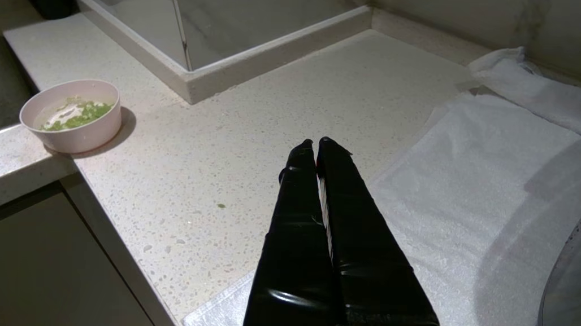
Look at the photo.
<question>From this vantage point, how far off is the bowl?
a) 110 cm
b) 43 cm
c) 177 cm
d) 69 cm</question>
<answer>b</answer>
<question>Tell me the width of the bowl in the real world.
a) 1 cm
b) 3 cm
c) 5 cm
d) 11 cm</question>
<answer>d</answer>
